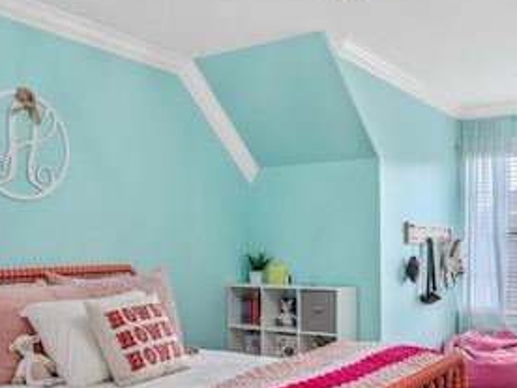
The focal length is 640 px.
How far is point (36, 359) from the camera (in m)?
2.63
